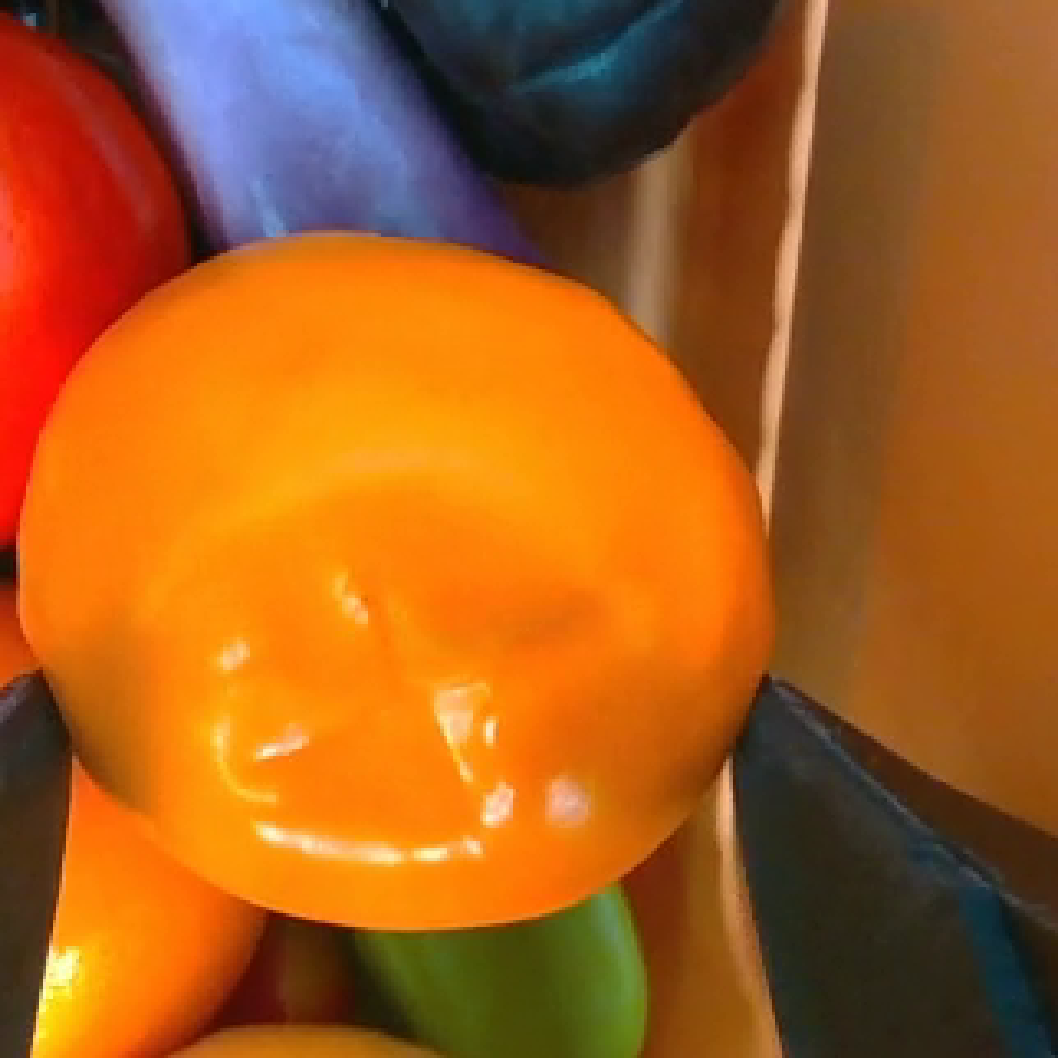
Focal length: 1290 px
Grasp planning: width of the orange fruit located at (x=395, y=593)?
=> 73 mm.
